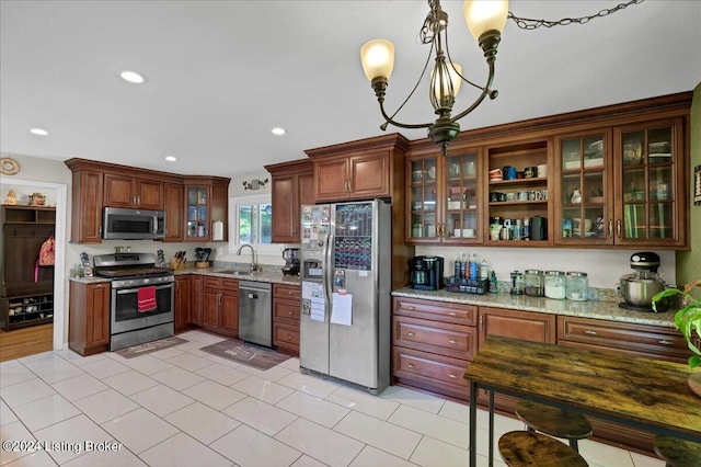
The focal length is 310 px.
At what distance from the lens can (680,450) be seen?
1.23m

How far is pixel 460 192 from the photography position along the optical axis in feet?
10.2

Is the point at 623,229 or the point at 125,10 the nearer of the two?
the point at 125,10

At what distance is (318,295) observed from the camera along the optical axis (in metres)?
3.20

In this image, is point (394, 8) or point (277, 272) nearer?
point (394, 8)

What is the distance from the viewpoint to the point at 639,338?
213cm

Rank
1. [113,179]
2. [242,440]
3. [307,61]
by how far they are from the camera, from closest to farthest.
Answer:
1. [307,61]
2. [242,440]
3. [113,179]

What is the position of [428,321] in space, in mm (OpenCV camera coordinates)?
(740, 833, 2889)

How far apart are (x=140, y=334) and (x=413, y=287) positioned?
3746 mm

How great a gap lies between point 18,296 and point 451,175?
6785 mm

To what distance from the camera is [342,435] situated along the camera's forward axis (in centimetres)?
229

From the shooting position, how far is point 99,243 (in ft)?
14.1

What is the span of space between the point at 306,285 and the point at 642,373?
2617 mm

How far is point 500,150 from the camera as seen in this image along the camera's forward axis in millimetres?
3051

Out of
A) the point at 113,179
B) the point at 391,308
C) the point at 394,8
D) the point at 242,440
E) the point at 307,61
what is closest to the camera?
the point at 394,8

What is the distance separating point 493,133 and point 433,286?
1.59 metres

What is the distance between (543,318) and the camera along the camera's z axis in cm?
242

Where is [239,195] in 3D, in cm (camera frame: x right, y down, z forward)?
(-188, -64, 517)

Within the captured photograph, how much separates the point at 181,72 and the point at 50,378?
136 inches

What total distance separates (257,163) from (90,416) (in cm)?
315

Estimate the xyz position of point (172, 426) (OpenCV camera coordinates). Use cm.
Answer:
(-139, 151, 239)

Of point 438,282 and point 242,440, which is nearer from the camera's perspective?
point 242,440

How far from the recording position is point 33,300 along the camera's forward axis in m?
5.07
